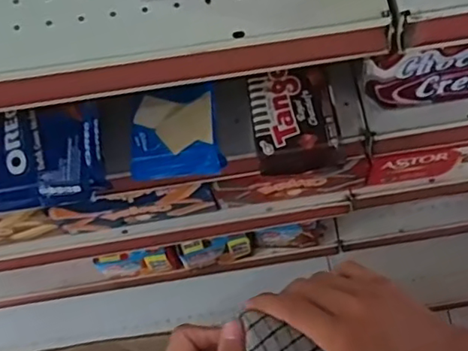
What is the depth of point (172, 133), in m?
0.57
